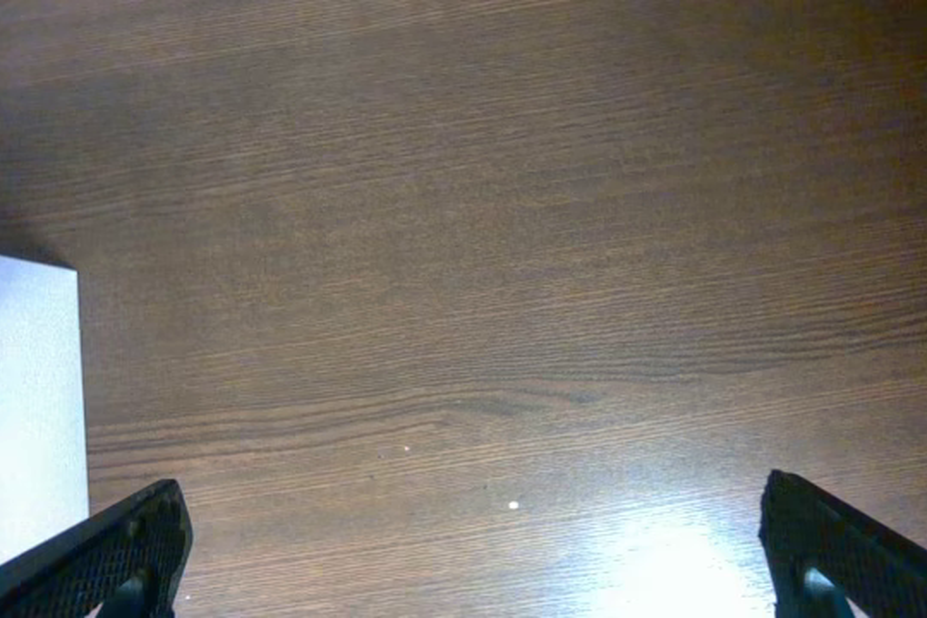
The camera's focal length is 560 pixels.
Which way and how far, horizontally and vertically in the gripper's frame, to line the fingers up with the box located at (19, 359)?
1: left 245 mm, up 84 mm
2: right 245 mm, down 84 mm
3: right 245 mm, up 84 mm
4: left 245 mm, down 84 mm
4: left 245 mm, down 84 mm
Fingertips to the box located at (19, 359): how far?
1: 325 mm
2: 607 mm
1: 325 mm
